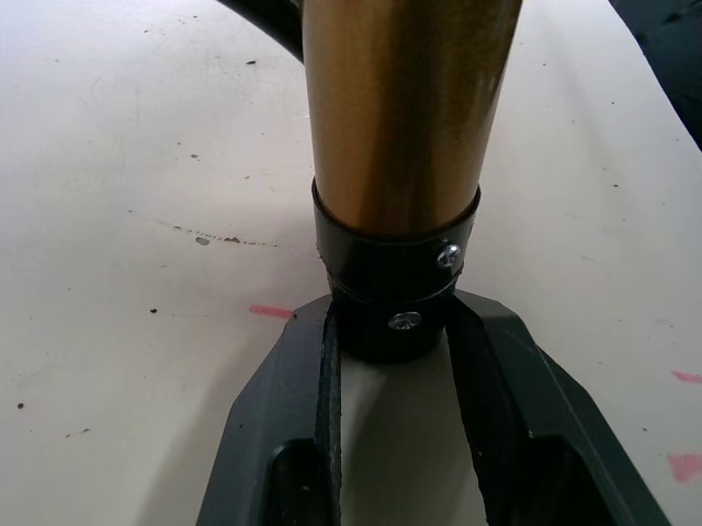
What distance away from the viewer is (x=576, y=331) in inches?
4.21

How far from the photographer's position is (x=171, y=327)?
4.08 inches

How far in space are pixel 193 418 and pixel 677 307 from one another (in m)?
0.121

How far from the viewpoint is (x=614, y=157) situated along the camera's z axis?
0.152m

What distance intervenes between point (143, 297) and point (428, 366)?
7.2 cm

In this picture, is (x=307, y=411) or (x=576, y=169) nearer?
(x=307, y=411)

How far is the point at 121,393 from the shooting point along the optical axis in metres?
0.093

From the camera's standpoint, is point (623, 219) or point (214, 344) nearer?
point (214, 344)

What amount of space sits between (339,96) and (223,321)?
0.065 m

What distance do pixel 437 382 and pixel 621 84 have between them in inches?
6.20

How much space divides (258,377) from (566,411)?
1.84 inches

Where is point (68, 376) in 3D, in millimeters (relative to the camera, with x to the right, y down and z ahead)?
(-64, 25, 96)

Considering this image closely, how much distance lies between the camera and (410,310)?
3.21 inches

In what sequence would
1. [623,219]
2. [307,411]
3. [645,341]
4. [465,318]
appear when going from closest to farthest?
[307,411] < [465,318] < [645,341] < [623,219]

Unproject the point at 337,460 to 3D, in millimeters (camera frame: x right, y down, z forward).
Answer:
(-3, 34, 73)

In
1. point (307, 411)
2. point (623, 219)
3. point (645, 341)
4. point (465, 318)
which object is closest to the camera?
point (307, 411)

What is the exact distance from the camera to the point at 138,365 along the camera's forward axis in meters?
0.097

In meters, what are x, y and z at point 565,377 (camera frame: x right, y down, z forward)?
(0.033, 0.018, 0.067)

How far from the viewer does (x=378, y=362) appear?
0.096m

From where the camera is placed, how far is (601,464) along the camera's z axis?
58mm

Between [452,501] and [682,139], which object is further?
[682,139]

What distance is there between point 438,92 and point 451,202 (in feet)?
0.055

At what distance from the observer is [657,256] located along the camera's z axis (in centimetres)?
12.3
